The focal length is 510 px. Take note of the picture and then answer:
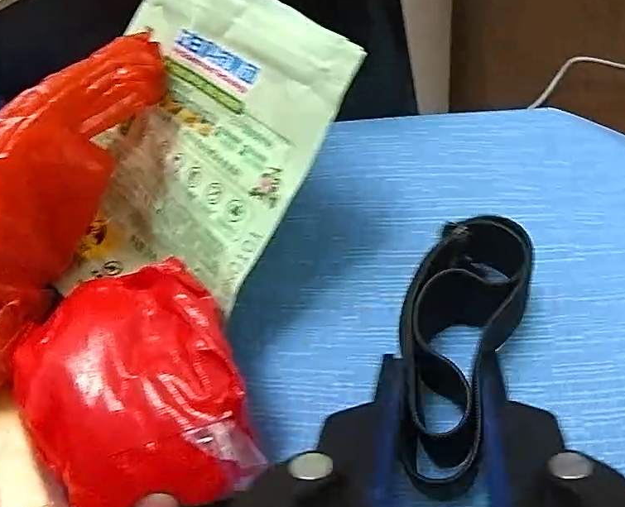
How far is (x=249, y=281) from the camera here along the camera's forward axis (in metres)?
0.17

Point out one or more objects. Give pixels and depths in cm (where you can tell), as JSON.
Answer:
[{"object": "red bags", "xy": [26, 244], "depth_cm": 13.3}, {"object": "black elastic band", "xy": [464, 318]}, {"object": "green pouch", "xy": [233, 136], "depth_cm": 14.1}]

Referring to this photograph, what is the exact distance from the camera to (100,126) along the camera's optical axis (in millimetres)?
138

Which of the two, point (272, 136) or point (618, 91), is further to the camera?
point (618, 91)

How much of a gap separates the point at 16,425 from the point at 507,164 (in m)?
0.19

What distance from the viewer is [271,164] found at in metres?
0.13

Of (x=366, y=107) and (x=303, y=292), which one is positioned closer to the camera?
(x=303, y=292)

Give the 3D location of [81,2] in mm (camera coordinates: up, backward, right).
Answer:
(99, -176, -101)

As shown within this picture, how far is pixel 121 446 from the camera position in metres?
0.11

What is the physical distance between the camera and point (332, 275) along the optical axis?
16.0 cm

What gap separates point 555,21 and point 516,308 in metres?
0.83

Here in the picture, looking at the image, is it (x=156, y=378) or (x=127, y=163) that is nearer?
(x=156, y=378)

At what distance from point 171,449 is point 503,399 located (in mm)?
76

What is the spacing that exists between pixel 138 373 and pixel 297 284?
0.204ft

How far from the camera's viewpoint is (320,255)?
0.17 metres

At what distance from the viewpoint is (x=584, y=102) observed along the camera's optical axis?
23.48 inches

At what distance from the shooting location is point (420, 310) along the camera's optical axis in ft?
0.41

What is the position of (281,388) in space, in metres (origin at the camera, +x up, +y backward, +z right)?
(-0.038, -0.143, -0.010)
